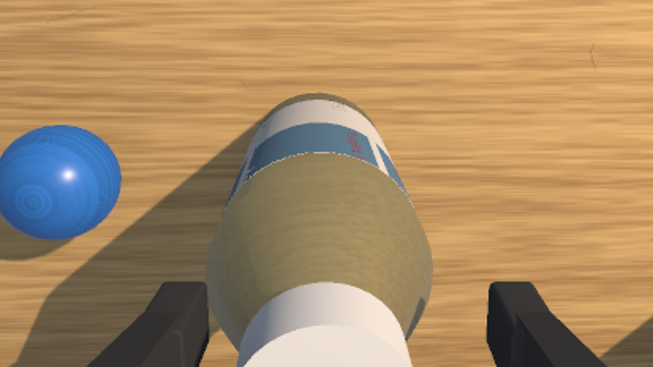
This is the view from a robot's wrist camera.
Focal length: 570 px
The hand-frame displacement from the fingertips to the ball is 9.3 cm left, 0.2 cm up and 7.4 cm forward.
To be level with the surface at [585, 295], the gripper must still advance 12.5 cm.
Centering the tool tip on the bottle calls for a sideways translation of 0.4 cm left.
To line the gripper up with the surface at [585, 295], it needs to move 10.3 cm right.
